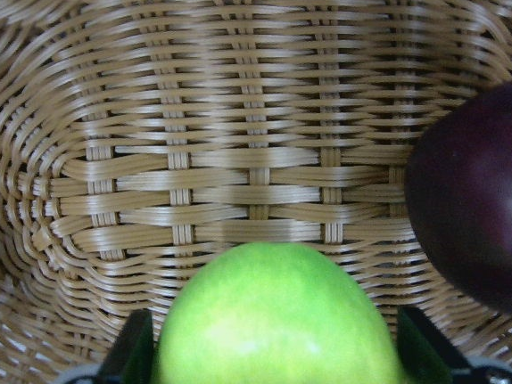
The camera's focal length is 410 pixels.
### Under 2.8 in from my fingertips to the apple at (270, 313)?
yep

